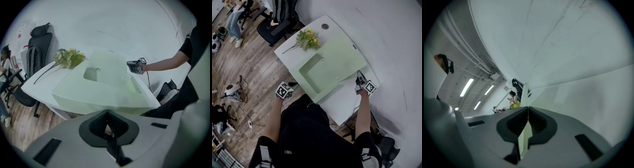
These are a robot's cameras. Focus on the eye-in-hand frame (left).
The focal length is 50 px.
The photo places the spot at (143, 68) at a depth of 36.0 centimeters.
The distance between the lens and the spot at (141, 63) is 35.8 centimeters.
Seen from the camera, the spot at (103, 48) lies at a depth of 50.2 centimeters.
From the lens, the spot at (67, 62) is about 21.9 centimeters away.
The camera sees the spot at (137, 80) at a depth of 51.2 centimeters.
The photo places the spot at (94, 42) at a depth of 45.2 centimeters.
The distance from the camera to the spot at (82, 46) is 45.8 centimeters.
